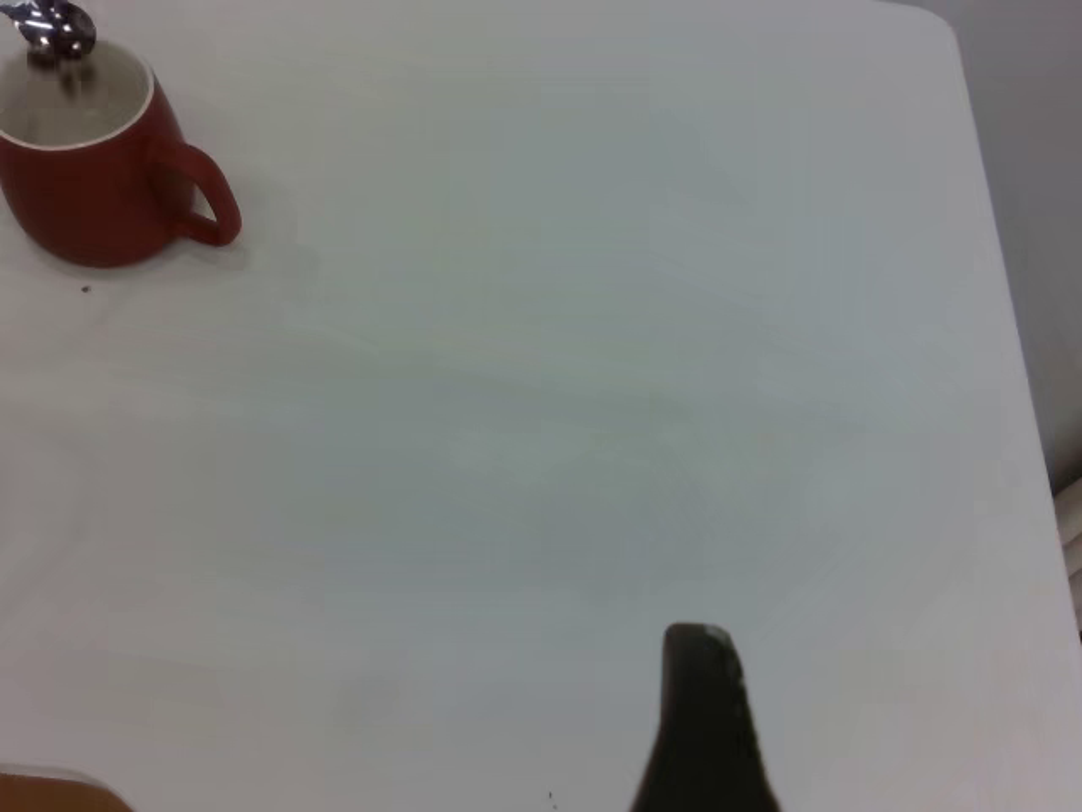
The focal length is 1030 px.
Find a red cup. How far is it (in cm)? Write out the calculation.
Position in the image: (85, 195)
Edge pixels: (93, 54), (132, 260)
Size in pixels = √((132 - 93)² + (260 - 54)²) = 210 px
True size ≈ 10.0 cm
Distance = focal length × true size / size in pixels = 1030 × 10.0 / 210 = 49.0 cm
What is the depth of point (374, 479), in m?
0.495
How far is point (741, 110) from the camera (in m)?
0.638
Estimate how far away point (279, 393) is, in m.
0.515
